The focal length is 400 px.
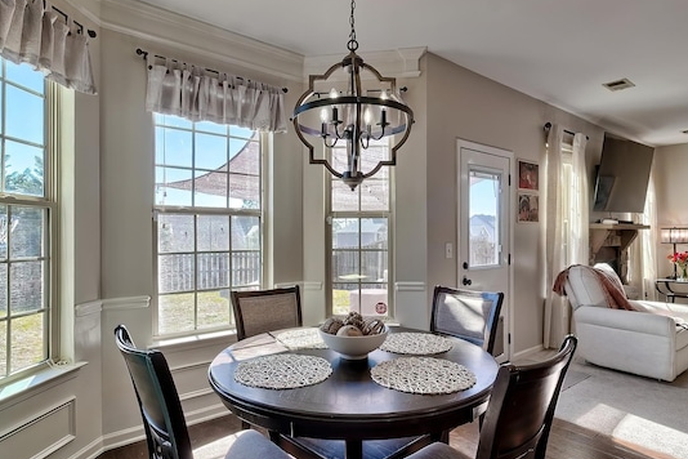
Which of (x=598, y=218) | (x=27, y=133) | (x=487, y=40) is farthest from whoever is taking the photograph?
(x=598, y=218)

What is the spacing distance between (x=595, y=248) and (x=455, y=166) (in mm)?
3136

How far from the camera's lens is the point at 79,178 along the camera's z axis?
7.56ft

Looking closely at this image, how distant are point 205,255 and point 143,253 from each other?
0.42 metres

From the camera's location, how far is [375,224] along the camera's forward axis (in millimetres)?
3349

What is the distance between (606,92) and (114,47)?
4.50m

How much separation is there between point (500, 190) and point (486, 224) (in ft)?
1.32

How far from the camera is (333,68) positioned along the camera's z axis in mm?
1916

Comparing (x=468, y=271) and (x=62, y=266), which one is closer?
(x=62, y=266)

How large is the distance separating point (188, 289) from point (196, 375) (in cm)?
61

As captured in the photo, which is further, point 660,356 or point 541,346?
point 541,346

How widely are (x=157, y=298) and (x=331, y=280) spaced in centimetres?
131

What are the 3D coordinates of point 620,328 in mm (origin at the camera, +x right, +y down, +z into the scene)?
(2470, 882, 3578)

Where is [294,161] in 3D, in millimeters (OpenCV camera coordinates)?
(-400, -546, 3275)

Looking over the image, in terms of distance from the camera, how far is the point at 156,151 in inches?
108

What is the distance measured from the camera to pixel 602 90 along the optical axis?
418cm

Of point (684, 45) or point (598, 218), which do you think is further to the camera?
point (598, 218)

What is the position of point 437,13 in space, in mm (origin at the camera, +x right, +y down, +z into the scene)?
(622, -1434, 2703)

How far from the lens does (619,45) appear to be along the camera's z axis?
317 centimetres

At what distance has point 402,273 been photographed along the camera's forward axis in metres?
3.25

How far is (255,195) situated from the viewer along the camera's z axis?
3173 millimetres

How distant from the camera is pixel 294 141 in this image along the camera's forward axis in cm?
327

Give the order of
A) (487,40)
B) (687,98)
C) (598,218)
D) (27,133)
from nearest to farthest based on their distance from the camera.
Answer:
(27,133) → (487,40) → (687,98) → (598,218)
